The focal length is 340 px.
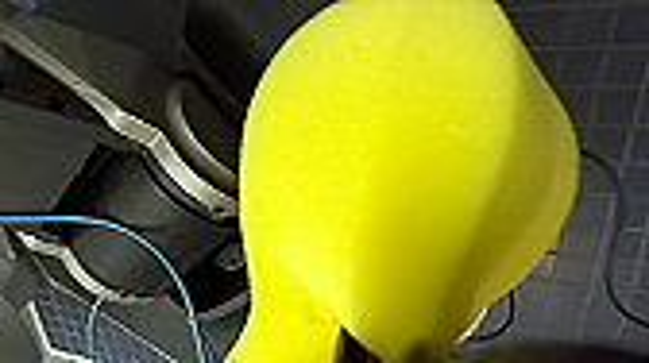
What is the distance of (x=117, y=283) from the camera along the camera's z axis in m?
0.283

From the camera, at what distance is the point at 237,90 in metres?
0.257

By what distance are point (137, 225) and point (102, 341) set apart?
1.071m

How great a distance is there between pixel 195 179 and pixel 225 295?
6.78 inches

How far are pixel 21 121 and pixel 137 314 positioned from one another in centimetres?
28.3

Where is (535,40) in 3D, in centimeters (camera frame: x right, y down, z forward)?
(30.2, -19.8, 46.0)

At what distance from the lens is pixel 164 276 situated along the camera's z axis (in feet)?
0.942

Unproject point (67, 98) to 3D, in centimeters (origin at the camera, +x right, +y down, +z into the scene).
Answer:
(-14.9, -5.2, 20.2)

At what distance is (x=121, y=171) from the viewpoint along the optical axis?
241mm

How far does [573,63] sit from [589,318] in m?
0.439

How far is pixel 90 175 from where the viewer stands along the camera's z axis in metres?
0.262

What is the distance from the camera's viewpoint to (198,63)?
25.4 centimetres

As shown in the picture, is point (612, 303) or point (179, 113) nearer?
point (179, 113)

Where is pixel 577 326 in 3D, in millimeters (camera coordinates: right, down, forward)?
(466, 252, 595)

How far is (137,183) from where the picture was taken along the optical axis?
0.235 m

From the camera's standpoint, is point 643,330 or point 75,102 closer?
point 75,102

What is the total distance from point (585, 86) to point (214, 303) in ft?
1.823

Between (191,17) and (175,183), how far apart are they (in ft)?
0.456

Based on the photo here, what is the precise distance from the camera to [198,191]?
0.734ft

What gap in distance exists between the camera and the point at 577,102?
47.3 centimetres

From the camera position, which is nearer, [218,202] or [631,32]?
[218,202]
